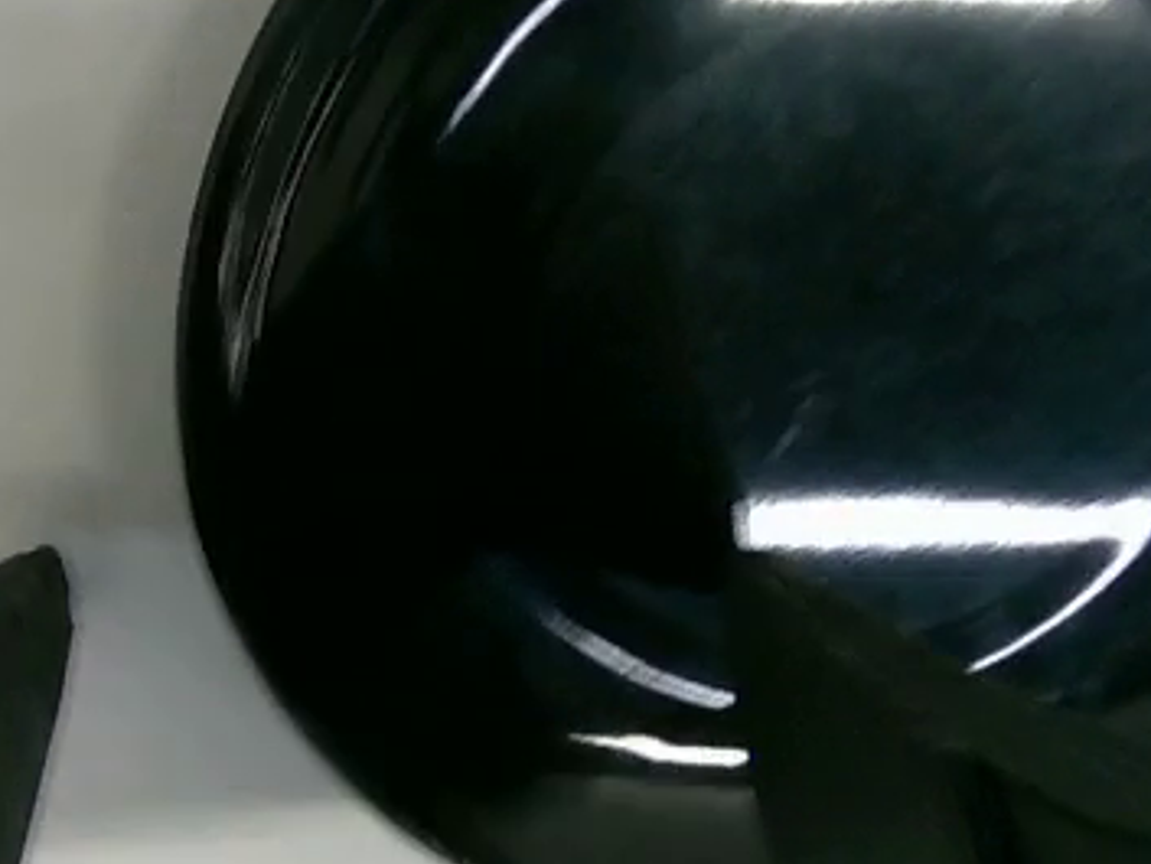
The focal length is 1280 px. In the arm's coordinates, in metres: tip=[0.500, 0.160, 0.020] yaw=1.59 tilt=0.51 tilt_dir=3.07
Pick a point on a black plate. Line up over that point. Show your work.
Black plate: pixel (927, 259)
Where the gripper would land: (391, 581)
Offset right in the image: about 0.056 m
Offset up in the image: about 0.039 m
Image right, in the arm's axes = (cos(yaw), sin(yaw)) = (cos(1.59), sin(1.59)) = (-0.019, 1.000)
Image up, in the arm's axes = (-sin(yaw), cos(yaw)) = (-1.000, -0.019)
Move = offset right * image right + offset up * image up = 0.056 * (-0.019, 1.000) + 0.039 * (-1.000, -0.019) = (-0.040, 0.055) m
New position = tip + move = (0.500, 0.160) + (-0.040, 0.055) = (0.460, 0.215) m
Distance to move = sqrt((-0.040)^2 + 0.055^2) = 0.068 m
Lined up before moving (within 0.02 m)? 0.068 >= 0.02, so no
